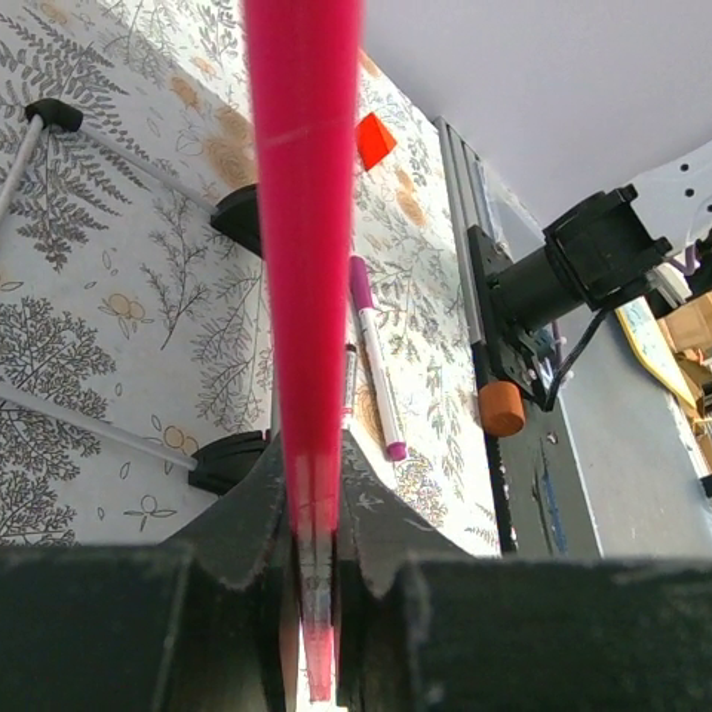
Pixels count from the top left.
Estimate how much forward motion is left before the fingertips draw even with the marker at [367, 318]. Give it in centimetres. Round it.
The marker at [367, 318]: 19 cm.
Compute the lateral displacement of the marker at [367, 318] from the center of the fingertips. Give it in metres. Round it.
0.03 m to the right to line up with the marker at [367, 318].
